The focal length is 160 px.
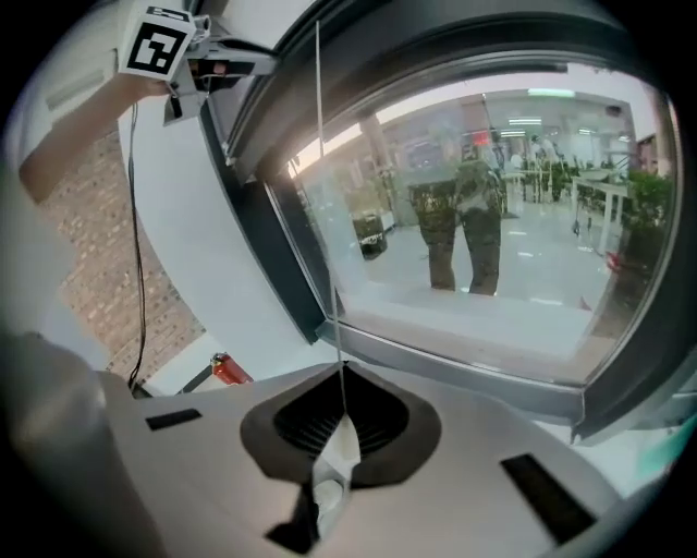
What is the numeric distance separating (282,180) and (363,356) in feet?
2.186

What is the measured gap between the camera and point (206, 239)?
0.372 m

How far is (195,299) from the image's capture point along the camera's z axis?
0.368 meters

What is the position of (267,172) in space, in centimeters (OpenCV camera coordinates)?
(-21.6, -29.4, 37.7)

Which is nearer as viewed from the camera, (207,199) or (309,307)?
(207,199)

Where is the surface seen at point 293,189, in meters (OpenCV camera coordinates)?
(-0.176, -0.303, 0.490)

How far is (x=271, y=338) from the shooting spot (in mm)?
562

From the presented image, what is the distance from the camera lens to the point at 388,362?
518 mm

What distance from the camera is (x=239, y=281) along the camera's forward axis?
45.8 centimetres

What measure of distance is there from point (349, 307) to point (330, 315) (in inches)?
4.05

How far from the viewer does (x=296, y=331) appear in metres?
0.636

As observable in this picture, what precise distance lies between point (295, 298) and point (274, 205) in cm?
32.5

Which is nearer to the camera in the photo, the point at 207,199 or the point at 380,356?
the point at 207,199

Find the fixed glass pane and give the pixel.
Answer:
(489,218)

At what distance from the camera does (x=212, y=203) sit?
14.45 inches

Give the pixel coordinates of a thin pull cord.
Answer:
[321,164]

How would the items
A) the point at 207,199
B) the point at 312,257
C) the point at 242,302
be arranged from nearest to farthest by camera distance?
the point at 207,199 → the point at 242,302 → the point at 312,257

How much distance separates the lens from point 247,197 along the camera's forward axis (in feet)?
1.370

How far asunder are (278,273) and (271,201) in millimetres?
234
